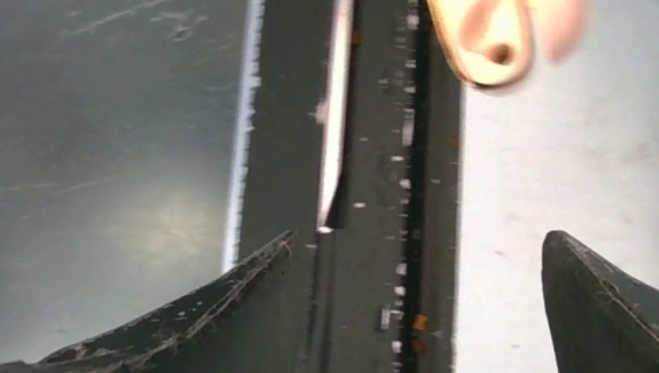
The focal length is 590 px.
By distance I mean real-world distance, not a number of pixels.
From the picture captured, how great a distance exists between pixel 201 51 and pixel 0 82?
0.654 feet

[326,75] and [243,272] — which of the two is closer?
[243,272]

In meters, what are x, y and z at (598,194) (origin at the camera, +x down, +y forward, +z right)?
(0.005, 0.322, 0.156)

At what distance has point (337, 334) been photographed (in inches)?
14.69

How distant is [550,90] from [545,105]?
0.033 ft

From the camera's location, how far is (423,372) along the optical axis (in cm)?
35.7

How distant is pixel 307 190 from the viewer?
1.306 feet

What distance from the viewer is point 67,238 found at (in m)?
0.479

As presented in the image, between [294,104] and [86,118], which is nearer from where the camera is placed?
[294,104]

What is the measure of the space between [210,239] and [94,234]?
0.101 metres

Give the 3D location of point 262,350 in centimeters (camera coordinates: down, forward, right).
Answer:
(3.0, 11.2, -1.2)

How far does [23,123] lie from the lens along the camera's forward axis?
1.709ft

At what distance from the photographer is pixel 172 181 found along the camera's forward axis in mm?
447

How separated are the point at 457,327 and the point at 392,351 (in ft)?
0.142

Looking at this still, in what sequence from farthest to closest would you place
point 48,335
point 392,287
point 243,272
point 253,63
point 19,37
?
point 19,37
point 48,335
point 253,63
point 392,287
point 243,272

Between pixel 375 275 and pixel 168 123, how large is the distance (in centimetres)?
19.9

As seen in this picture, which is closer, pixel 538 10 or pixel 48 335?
pixel 538 10

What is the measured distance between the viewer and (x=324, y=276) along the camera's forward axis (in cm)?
38.4

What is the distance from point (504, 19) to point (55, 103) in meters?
0.444

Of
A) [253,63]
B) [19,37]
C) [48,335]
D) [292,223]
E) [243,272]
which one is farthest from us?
[19,37]

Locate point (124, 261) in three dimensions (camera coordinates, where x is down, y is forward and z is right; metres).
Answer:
(0.054, 0.452, -0.144)

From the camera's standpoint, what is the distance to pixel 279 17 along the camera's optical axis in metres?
0.433

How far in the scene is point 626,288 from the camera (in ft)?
0.311
